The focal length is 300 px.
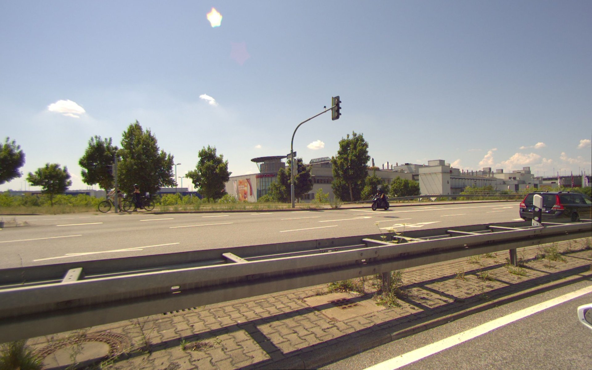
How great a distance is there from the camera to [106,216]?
560 inches

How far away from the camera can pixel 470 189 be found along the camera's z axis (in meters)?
46.7

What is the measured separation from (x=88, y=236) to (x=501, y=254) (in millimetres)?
10535

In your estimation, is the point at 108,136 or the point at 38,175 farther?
the point at 38,175

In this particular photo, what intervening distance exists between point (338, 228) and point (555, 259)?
598cm

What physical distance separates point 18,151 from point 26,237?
124 feet

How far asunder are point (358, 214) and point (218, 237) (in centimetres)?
997

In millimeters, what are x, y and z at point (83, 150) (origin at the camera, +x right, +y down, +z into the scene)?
(-24674, -4057, 34829)

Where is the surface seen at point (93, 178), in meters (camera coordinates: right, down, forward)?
(-24.30, -1.04, 36.02)

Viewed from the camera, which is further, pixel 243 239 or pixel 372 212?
pixel 372 212

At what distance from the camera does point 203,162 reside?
36.8m

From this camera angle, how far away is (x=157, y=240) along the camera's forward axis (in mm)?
8183

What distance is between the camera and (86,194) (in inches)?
2357

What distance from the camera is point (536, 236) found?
5598mm

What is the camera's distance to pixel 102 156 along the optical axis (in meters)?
34.9

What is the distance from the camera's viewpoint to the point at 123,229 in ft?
32.7

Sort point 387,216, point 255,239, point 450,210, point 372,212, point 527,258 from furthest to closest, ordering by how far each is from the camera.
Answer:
point 450,210, point 372,212, point 387,216, point 255,239, point 527,258

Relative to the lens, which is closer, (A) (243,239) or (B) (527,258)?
(B) (527,258)

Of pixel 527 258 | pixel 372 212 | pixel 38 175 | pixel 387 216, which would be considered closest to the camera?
pixel 527 258

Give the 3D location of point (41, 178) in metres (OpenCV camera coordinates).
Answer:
(-36.35, -1.25, 42.92)

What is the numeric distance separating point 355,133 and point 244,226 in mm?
26908

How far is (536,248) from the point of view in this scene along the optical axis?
671 cm

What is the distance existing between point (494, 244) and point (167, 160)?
3167 centimetres
